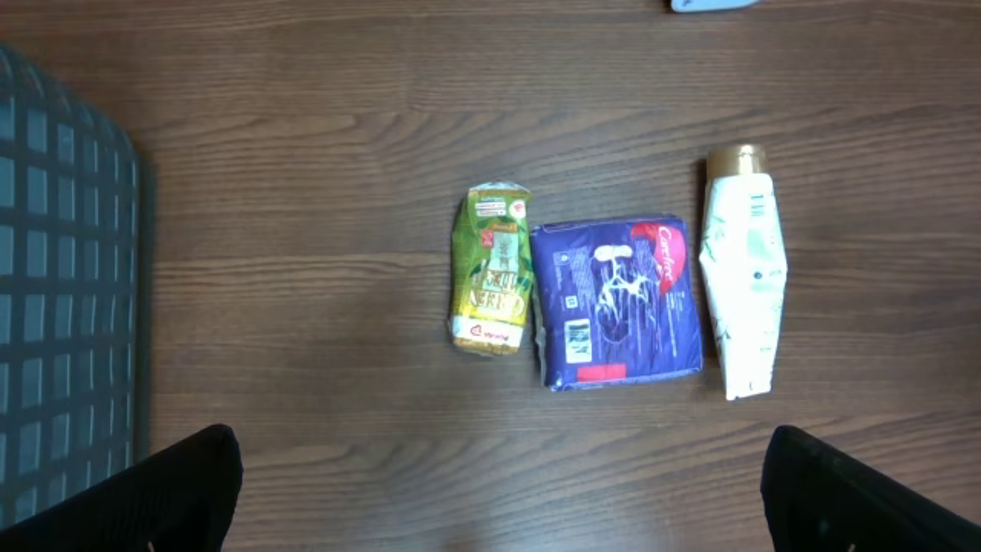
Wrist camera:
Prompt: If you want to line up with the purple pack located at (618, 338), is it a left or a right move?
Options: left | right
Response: right

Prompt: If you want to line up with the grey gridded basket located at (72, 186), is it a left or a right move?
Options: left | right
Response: left

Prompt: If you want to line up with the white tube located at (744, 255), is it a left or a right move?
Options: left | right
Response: right

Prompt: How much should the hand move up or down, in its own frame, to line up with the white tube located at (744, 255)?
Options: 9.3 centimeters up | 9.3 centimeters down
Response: 9.3 centimeters down

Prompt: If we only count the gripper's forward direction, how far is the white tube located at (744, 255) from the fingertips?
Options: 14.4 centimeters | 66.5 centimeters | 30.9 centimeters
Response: 30.9 centimeters

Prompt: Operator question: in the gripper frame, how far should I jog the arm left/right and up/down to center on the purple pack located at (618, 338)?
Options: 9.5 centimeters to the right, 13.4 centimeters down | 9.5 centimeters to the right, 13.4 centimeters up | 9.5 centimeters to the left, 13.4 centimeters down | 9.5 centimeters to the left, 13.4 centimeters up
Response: 9.5 centimeters to the right, 13.4 centimeters down

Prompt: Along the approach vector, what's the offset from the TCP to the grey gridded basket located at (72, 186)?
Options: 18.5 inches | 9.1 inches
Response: 9.1 inches

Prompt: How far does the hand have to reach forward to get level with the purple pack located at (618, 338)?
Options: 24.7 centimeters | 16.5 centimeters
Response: 24.7 centimeters

